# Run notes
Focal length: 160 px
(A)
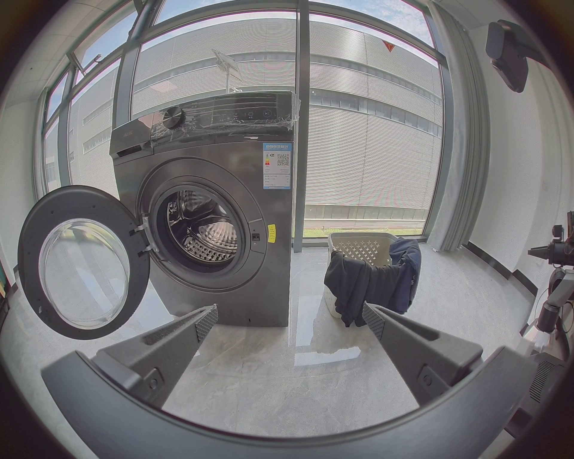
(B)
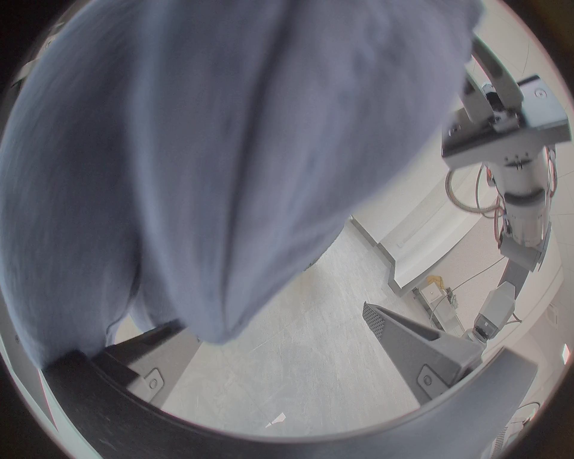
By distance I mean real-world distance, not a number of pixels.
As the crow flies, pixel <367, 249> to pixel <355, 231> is 34.9 centimetres.
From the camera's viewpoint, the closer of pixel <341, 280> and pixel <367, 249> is pixel <341, 280>.
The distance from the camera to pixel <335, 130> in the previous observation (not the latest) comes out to 99.2 centimetres.
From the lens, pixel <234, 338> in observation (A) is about 57.1 centimetres away.
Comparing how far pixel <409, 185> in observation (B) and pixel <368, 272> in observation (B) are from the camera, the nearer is pixel <368, 272> in observation (B).
